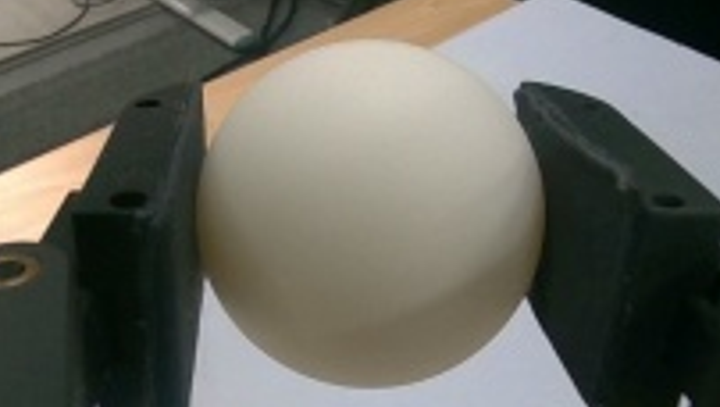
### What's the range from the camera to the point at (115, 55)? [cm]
193.4 centimetres

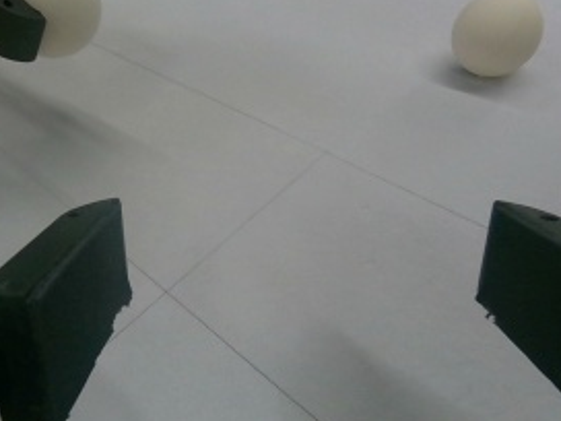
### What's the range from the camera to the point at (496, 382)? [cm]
13.0 centimetres

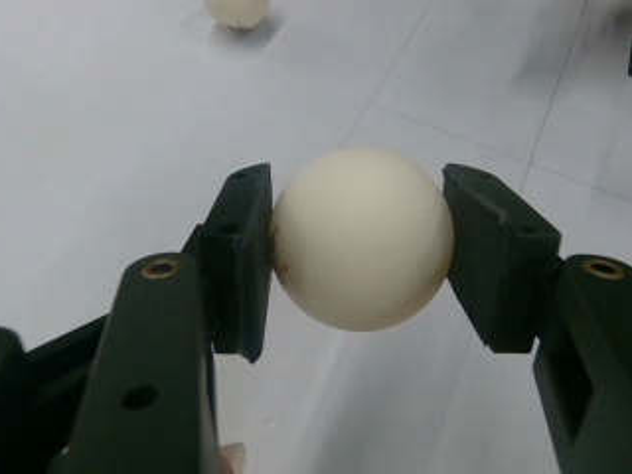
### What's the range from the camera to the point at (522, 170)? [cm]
21.7 centimetres

